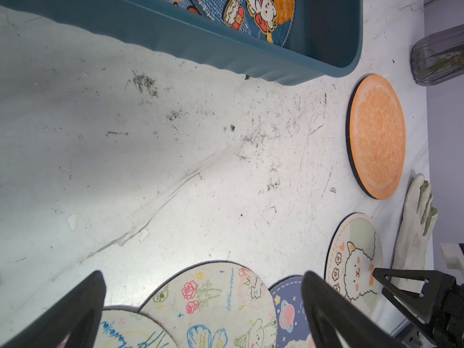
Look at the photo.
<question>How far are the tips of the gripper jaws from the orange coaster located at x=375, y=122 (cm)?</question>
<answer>approximately 42.5 centimeters</answer>
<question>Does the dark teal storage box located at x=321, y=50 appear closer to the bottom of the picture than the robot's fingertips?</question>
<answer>no</answer>
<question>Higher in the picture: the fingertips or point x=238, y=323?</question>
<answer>the fingertips</answer>
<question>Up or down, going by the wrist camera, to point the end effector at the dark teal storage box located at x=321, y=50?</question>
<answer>up</answer>
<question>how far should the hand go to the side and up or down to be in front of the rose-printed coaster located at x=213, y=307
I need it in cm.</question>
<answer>0.6 centimeters right, 11.6 centimeters down</answer>
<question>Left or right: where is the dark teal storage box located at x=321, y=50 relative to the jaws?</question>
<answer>right</answer>
